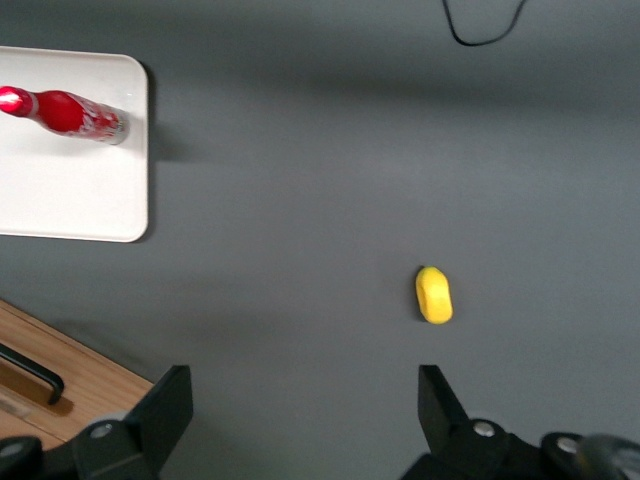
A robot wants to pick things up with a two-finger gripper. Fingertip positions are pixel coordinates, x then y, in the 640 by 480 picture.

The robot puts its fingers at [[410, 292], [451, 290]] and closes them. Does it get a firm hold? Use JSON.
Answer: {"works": true}

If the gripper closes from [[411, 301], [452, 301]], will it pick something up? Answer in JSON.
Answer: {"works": true}

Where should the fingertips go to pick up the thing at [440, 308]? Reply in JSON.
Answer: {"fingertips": [[411, 297], [451, 291]]}

